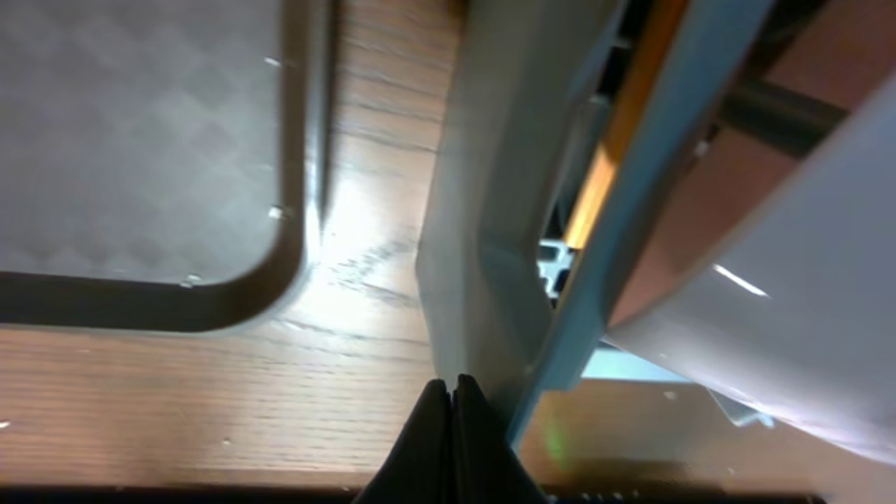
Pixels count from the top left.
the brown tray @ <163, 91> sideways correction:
left by 8.5 centimeters
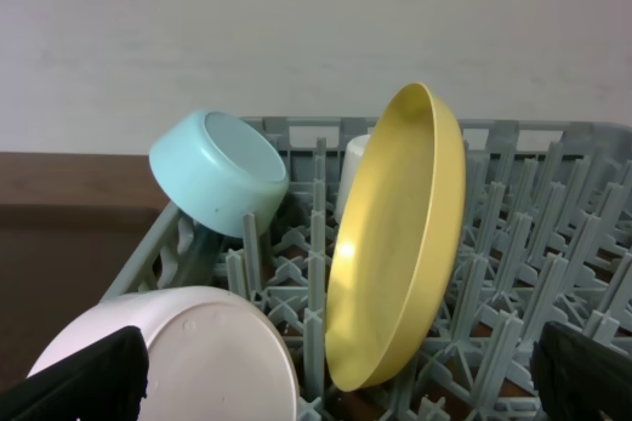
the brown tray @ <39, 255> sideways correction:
left by 29.5 centimeters
